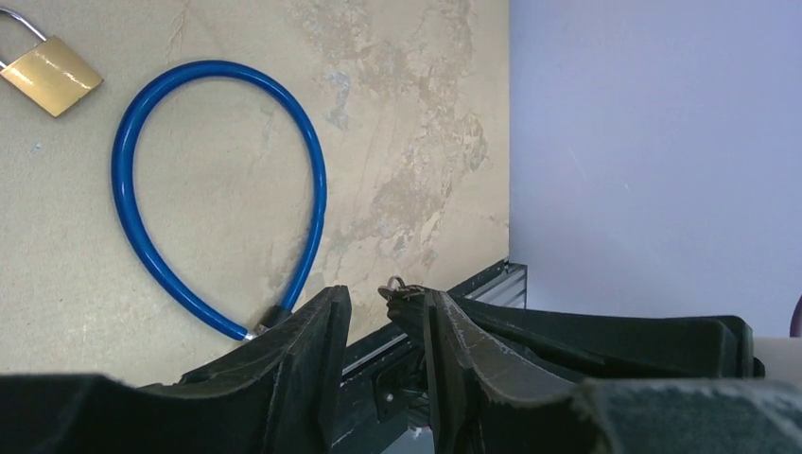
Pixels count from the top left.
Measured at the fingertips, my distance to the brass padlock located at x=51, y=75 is 0.25 m.
